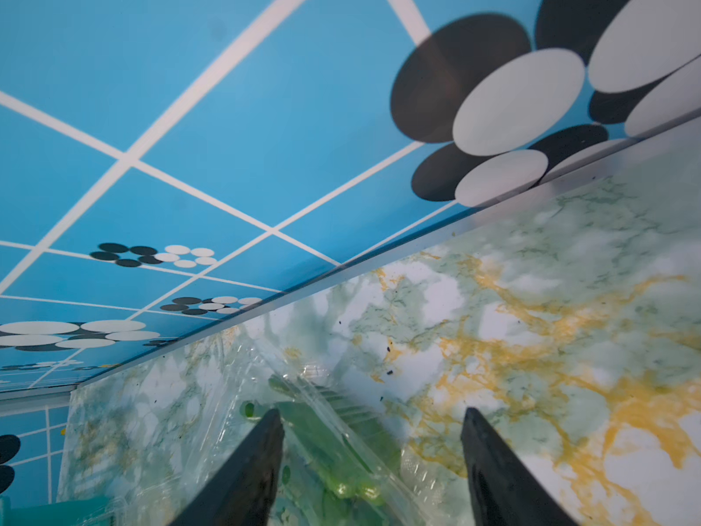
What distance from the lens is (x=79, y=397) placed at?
1.852 feet

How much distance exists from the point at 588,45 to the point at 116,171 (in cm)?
20.4

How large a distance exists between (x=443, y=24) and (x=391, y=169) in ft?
0.23

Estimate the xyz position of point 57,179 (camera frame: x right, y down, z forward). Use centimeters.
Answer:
(-13.3, -3.5, 13.8)

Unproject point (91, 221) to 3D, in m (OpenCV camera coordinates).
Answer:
(-0.145, -0.022, 0.170)

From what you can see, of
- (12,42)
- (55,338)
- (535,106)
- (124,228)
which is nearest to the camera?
(12,42)

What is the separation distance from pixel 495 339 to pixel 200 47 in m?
0.18

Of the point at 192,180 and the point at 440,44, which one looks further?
the point at 192,180

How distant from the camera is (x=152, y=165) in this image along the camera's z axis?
0.452 feet

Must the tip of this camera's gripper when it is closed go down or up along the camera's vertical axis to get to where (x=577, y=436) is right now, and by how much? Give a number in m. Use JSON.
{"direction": "down", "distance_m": 0.028}

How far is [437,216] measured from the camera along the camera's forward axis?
0.694 ft

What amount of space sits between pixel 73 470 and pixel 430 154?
73.9 cm

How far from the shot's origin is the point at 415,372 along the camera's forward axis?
0.624ft

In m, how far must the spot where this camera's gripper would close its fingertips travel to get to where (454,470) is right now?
0.11

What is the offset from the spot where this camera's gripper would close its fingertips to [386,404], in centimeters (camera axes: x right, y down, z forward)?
(2.0, 3.9, 10.2)

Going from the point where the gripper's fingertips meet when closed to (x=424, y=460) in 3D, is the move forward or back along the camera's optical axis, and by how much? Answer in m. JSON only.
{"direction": "forward", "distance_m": 0.081}

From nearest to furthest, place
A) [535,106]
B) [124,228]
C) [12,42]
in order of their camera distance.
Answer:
1. [12,42]
2. [535,106]
3. [124,228]

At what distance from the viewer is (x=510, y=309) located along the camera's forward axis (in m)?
0.16

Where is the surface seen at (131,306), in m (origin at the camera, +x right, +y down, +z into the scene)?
(-0.210, 0.039, 0.292)

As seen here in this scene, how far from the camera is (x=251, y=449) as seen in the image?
0.08 metres

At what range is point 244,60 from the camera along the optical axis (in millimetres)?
100

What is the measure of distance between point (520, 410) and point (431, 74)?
158 mm

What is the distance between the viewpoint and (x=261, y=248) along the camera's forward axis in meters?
0.22

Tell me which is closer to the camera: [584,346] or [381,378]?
[584,346]

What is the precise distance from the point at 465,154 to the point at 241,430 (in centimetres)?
28.2

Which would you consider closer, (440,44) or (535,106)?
(440,44)

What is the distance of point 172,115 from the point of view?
0.379 feet
